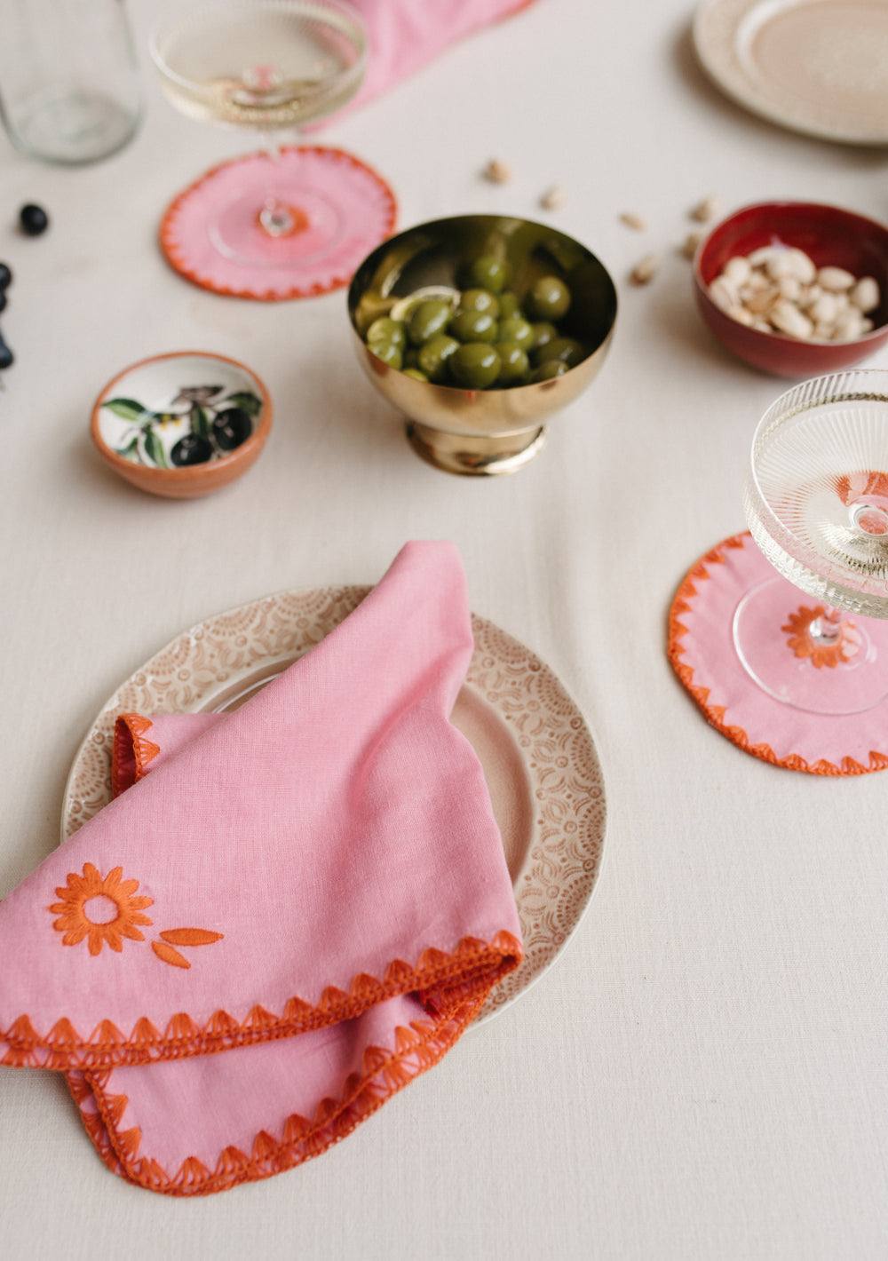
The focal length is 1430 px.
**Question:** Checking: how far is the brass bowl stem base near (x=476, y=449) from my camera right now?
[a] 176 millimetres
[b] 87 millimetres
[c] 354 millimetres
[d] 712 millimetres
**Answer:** d

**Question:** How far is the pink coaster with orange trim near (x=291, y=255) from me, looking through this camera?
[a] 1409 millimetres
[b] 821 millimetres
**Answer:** b

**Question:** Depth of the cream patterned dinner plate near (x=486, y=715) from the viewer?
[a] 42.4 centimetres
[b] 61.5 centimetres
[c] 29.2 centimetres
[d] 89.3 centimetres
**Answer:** b

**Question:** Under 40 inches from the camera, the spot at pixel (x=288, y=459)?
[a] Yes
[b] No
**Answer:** a

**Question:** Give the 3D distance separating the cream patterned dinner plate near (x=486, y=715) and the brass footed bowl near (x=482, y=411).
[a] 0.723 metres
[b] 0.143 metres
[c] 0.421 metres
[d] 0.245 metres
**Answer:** b

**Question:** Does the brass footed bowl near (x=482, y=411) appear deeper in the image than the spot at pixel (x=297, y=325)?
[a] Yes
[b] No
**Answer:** b

